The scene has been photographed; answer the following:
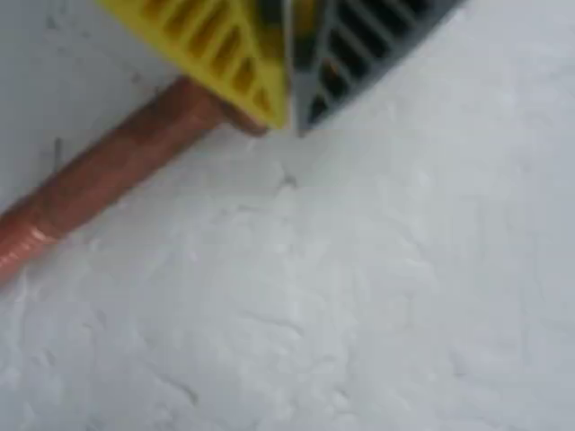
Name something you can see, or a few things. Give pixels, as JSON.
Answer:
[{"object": "bolt", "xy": [118, 171]}]

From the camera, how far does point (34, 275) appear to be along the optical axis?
150 millimetres
